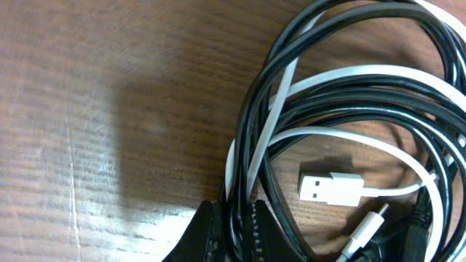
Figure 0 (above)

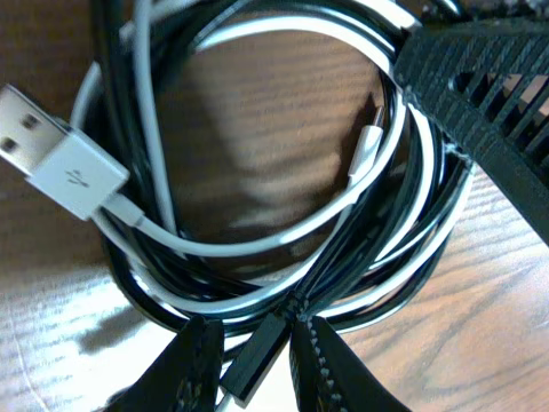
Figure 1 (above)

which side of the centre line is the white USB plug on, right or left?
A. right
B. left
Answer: B
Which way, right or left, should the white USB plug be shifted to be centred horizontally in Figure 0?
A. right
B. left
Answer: B
